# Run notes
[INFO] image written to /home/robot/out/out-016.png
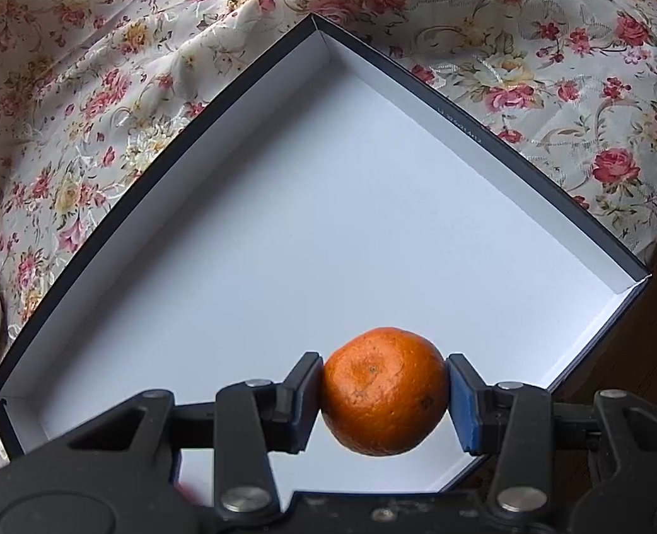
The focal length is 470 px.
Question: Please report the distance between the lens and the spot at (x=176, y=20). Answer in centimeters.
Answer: 31.4 cm

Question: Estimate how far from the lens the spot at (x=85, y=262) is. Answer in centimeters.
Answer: 24.5 cm

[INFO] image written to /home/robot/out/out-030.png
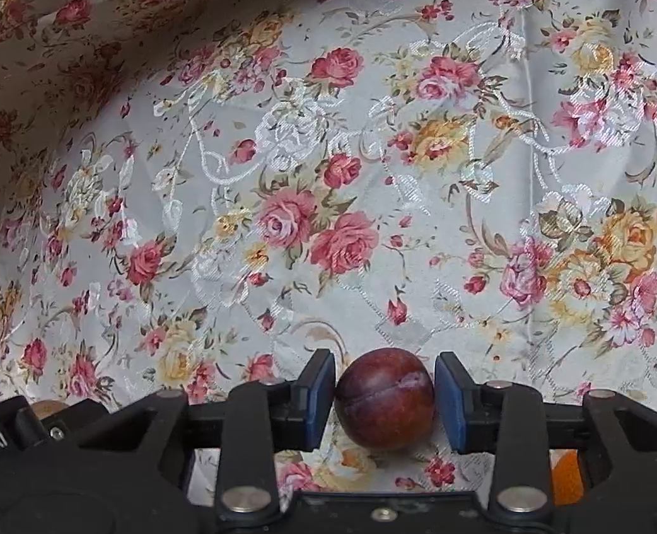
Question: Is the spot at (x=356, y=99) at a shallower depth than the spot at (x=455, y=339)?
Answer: no

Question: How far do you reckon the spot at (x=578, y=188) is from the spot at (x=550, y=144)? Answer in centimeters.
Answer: 2.2 cm

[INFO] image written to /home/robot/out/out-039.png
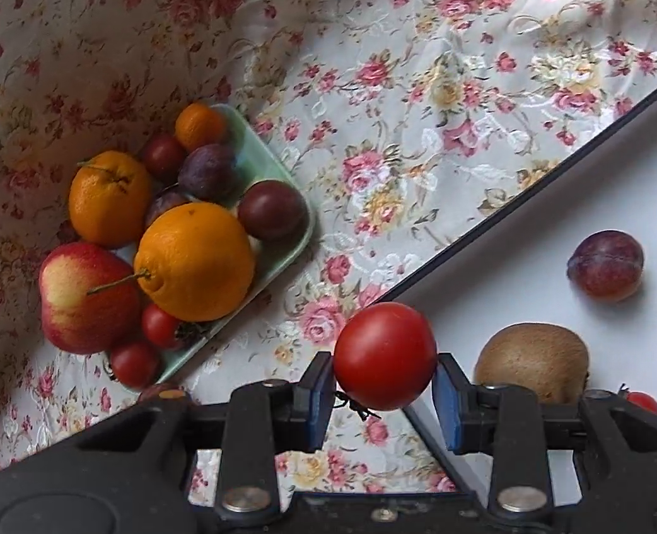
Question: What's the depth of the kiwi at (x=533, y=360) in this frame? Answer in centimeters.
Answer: 18.1 cm

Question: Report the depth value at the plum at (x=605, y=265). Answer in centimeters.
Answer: 18.9 cm

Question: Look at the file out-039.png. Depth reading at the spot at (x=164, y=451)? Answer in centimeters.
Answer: 7.1 cm

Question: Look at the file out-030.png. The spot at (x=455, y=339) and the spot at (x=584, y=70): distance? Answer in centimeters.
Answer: 12.9 cm

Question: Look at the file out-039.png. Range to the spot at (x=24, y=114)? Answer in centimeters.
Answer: 25.7 cm

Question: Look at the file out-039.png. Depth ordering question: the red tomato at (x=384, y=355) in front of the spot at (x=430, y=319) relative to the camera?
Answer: yes

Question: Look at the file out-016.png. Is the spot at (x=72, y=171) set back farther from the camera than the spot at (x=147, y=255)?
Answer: yes

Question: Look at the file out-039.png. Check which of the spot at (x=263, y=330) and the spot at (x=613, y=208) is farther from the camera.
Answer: the spot at (x=263, y=330)

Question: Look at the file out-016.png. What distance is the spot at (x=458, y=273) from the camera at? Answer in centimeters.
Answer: 21.2 cm

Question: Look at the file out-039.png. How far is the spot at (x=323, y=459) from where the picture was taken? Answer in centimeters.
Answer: 24.8 cm

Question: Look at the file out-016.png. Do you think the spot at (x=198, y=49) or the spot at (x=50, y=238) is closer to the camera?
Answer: the spot at (x=198, y=49)

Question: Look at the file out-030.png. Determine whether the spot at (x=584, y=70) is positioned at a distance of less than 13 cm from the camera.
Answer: no

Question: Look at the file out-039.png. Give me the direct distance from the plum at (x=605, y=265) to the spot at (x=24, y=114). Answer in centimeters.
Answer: 35.5 cm

